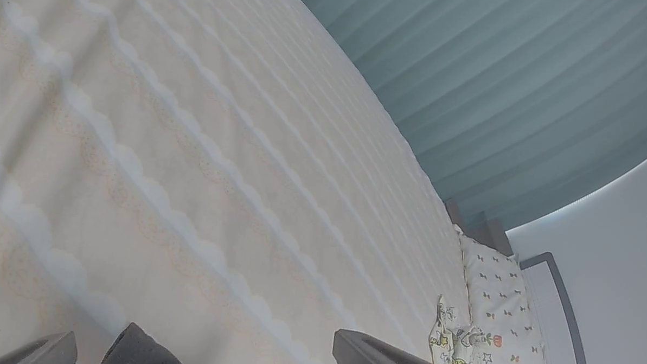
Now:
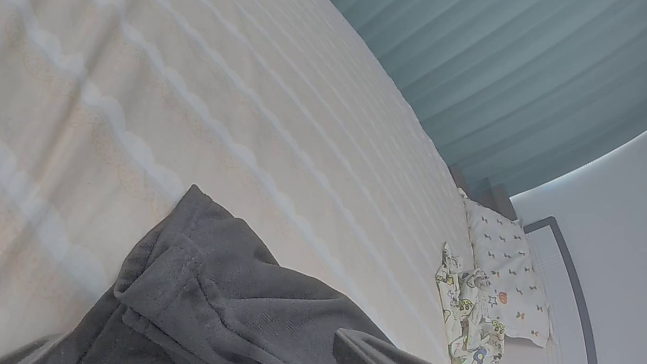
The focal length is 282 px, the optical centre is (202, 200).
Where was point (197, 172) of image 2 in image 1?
[144, 292]
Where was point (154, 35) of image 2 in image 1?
[107, 99]
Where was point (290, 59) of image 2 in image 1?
[281, 109]
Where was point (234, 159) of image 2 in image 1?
[196, 265]
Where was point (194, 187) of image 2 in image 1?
[134, 325]
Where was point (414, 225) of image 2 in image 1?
[409, 286]
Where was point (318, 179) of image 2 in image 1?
[302, 266]
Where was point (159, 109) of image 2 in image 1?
[100, 210]
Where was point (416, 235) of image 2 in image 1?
[411, 297]
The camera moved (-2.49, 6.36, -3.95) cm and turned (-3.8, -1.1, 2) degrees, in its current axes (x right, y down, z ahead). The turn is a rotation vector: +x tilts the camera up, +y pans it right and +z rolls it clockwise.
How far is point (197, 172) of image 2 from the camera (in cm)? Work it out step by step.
Match in image 1: (144, 292)
Lens distortion: small
With the camera's turn undone = (144, 292) rotated by (3.8, 1.1, -2) degrees = (154, 273)
Shift in y = 273 - 172 = 101 px
Pixels from centre = 273 - 200 = 73 px
Depth = (focal length * move down - pixels from centre * move ahead) / shift = (282 * 6.36 - 73 * (-3.95)) / 101 = (1793.52 - (-288.35)) / 101 = 2081.87 / 101 = 20.6 cm
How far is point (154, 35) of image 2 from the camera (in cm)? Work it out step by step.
Match in image 1: (107, 99)
Lens distortion: too large to triangulate
Depth by eye ≈ 22.7 cm
